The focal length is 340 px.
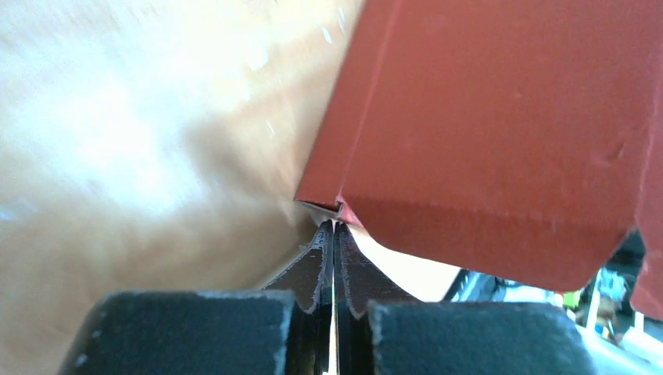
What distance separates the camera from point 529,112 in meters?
0.098

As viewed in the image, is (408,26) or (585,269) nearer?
(585,269)

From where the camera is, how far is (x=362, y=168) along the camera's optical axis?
123 mm

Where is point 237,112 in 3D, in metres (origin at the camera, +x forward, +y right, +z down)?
(0.113, -0.034, -0.026)

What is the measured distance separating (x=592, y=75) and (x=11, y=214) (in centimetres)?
14.9

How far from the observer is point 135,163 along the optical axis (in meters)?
0.092

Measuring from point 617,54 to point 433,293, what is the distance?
201 mm

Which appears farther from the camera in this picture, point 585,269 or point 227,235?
point 227,235

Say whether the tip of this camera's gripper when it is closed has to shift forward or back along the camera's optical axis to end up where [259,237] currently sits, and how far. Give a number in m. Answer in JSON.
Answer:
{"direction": "back", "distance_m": 0.022}

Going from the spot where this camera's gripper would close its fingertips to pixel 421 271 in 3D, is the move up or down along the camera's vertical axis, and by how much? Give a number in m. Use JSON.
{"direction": "down", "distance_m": 0.039}

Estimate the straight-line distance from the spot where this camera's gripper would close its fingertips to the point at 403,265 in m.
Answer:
0.084

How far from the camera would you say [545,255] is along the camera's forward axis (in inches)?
3.54

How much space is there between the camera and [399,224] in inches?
4.51

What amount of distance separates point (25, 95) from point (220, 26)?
0.054 m

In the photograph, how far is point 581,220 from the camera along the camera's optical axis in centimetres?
8.3

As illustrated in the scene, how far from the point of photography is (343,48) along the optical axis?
14.8 cm

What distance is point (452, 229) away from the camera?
103 millimetres

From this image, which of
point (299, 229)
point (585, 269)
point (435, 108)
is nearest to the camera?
point (585, 269)

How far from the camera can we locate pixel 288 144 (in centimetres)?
13.2

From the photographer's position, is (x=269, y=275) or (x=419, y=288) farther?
(x=419, y=288)

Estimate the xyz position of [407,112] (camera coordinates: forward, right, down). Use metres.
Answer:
(0.120, 0.025, -0.028)

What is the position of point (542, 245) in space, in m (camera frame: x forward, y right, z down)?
(0.089, 0.055, 0.015)

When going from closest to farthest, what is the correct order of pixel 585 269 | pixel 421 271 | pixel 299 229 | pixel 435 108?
pixel 585 269
pixel 435 108
pixel 299 229
pixel 421 271

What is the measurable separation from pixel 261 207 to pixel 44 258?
0.063 metres

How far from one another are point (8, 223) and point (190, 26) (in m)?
0.068

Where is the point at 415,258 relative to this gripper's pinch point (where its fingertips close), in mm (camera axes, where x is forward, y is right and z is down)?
(76, 53, 28)

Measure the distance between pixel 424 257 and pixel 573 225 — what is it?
0.045 meters
